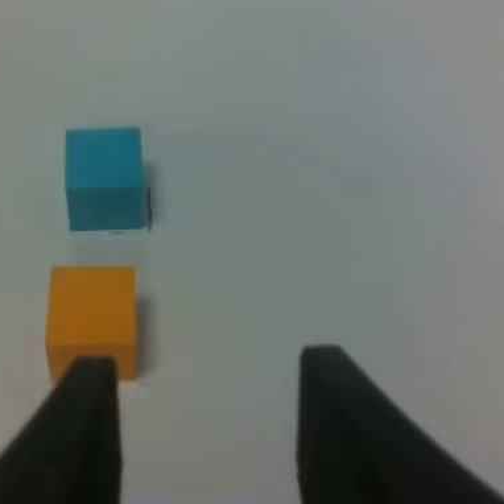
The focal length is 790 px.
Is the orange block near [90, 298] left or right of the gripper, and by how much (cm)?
3.9cm to the left.
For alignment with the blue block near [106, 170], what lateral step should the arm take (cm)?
That's 3.6cm to the left.
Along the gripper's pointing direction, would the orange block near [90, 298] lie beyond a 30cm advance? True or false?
false
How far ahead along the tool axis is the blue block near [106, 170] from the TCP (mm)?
Roughly 280mm.
